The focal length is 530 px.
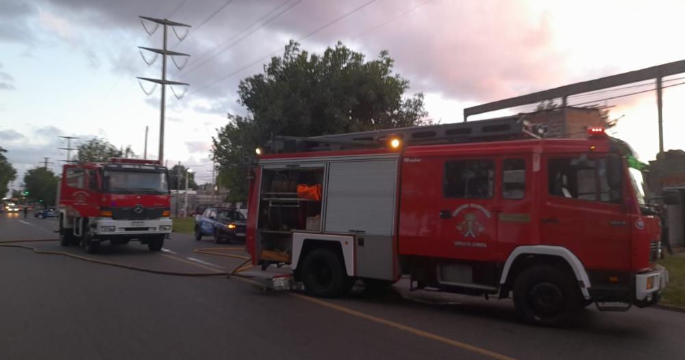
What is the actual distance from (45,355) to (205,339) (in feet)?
5.84

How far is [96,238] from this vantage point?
17.3 meters

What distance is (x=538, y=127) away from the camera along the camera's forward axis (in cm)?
851

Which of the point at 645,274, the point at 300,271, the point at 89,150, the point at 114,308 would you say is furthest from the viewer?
the point at 89,150

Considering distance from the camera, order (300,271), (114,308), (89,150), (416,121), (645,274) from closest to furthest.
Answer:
(645,274), (114,308), (300,271), (416,121), (89,150)

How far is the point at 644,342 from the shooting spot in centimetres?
679

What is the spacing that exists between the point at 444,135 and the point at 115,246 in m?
16.2

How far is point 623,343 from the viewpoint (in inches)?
263

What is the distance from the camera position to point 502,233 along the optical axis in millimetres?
7672

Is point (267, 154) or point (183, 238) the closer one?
point (267, 154)

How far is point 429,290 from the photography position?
30.1 ft

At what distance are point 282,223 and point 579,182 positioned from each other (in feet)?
18.6

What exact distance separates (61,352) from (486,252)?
225 inches

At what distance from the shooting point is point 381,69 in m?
22.8

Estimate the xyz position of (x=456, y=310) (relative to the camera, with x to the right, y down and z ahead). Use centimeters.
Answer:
(191, 218, 881)

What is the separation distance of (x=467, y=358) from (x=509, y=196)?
2716mm

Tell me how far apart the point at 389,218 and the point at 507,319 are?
2.41 metres

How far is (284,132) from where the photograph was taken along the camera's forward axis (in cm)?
2152

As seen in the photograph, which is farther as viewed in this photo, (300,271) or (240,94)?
(240,94)

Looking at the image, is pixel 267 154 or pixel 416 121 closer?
pixel 267 154

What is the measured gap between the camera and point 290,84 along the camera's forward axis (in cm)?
2200

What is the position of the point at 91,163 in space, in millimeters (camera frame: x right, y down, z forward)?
(-8570, -561, 18000)

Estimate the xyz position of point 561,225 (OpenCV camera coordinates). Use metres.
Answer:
(3.02, 0.63, 7.28)
